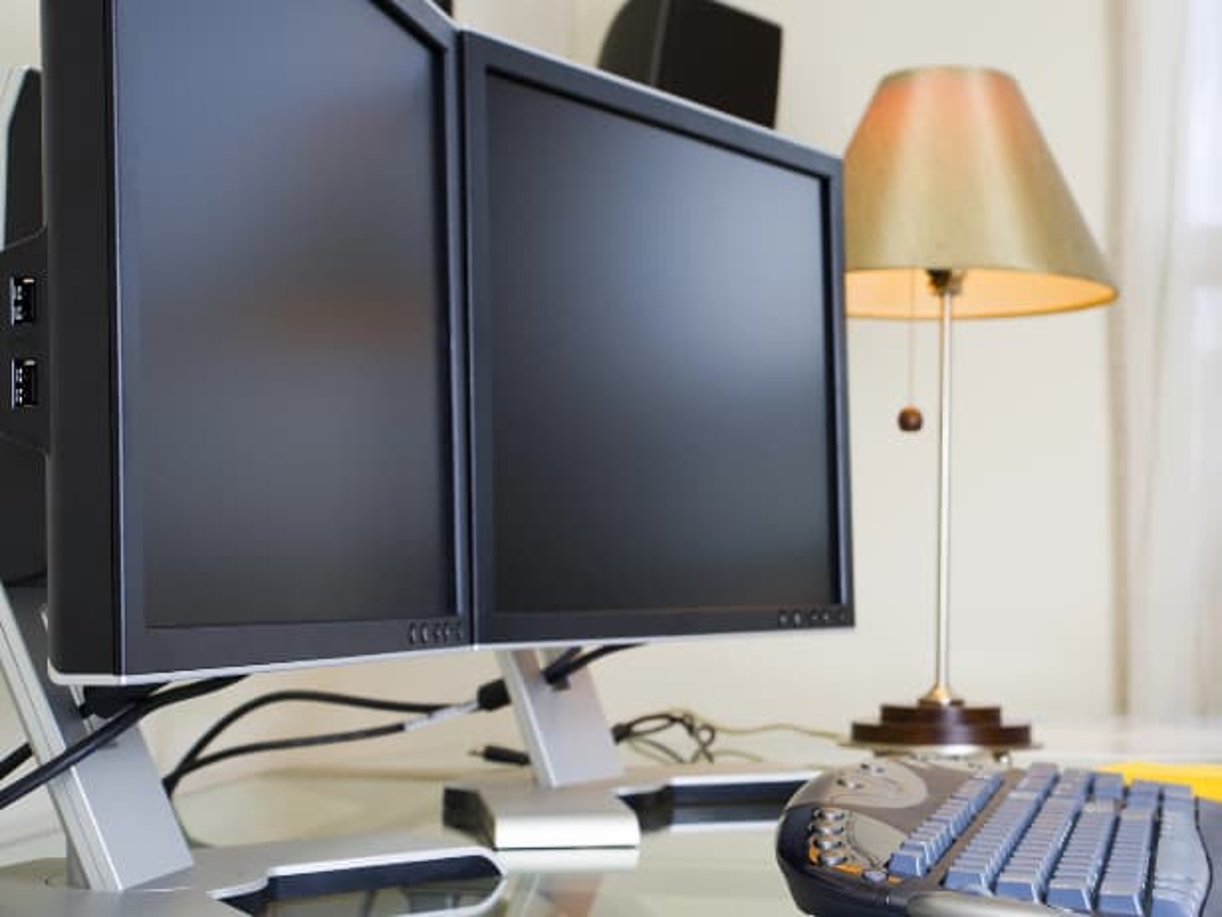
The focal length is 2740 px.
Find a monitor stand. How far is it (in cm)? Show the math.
Pixel: (588, 773)
Opposite edges: (449, 785), (810, 777)
Apparent span = sqrt((810 - 449)^2 + (785 - 777)^2) = 361 px
Real span: about 20.9 cm
Distance = focal length * real span / apparent span = 2740 * 20.9 / 361 = 158.6 cm
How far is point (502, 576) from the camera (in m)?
1.439
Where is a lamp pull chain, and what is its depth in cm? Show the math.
Pixel: (911, 407)
Opposite edges: (909, 272), (911, 431)
Apparent span = sqrt((911 - 909)^2 + (431 - 272)^2) = 159 px
Real span: about 12.8 cm
Distance = focal length * real span / apparent span = 2740 * 12.8 / 159 = 220.6 cm
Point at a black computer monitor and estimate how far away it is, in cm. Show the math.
Pixel: (649, 362)
Opposite edges: (602, 76), (691, 630)
Apparent span = sqrt((691 - 602)^2 + (630 - 76)^2) = 561 px
Real span: about 32.1 cm
Distance = focal length * real span / apparent span = 2740 * 32.1 / 561 = 156.8 cm
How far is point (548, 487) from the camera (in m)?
1.478
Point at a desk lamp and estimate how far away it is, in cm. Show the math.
Pixel: (969, 259)
Opposite edges: (945, 753), (963, 68)
Apparent span = sqrt((963 - 945)^2 + (753 - 68)^2) = 685 px
Real span: about 51.9 cm
Distance = focal length * real span / apparent span = 2740 * 51.9 / 685 = 207.6 cm
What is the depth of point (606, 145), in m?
1.551
